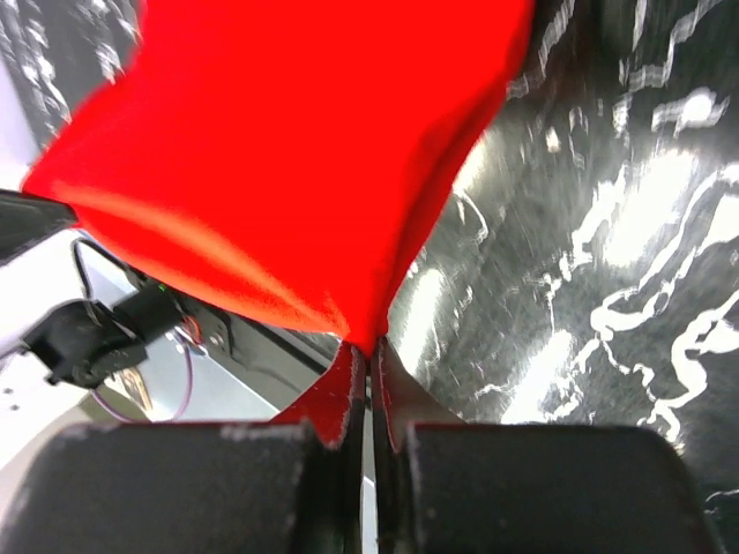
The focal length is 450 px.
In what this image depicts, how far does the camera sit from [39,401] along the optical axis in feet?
1.42

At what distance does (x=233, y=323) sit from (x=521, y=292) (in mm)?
347

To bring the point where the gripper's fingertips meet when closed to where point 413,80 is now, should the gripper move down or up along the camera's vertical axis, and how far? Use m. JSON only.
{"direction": "up", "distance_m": 0.101}

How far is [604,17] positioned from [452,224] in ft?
0.41

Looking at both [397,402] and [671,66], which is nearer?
[397,402]

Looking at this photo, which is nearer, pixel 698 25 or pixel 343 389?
pixel 343 389

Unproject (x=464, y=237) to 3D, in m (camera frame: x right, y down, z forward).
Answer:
(0.054, -0.027, 0.269)

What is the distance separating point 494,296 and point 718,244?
0.12 m

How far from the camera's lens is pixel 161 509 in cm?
3.0

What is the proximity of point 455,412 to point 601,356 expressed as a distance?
0.449 feet

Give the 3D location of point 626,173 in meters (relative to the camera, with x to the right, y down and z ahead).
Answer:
(0.113, -0.049, 0.201)

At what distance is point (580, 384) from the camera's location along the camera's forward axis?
27.6 centimetres

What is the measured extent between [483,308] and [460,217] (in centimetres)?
6.3

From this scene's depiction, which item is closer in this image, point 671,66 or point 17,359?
point 671,66

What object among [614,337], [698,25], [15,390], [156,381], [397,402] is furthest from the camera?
[156,381]

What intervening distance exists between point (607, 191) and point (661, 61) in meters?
0.06

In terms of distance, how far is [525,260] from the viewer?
9.97 inches

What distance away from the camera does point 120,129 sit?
0.22 meters

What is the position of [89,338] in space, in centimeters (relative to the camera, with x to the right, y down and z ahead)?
(-28.5, 5.7, 44.9)

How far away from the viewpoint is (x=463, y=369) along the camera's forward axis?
330 mm

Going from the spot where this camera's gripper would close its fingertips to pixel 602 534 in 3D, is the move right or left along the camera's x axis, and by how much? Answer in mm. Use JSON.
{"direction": "right", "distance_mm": 17}

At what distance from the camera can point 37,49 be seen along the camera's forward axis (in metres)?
0.45

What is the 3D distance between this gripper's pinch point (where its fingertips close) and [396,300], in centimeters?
18.6

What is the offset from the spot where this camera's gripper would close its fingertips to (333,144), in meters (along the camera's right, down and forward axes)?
(-0.015, -0.075, 0.033)

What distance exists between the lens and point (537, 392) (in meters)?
0.30

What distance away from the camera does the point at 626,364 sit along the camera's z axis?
25.0 cm

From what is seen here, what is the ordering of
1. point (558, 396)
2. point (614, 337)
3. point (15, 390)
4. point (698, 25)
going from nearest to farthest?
point (698, 25)
point (614, 337)
point (558, 396)
point (15, 390)
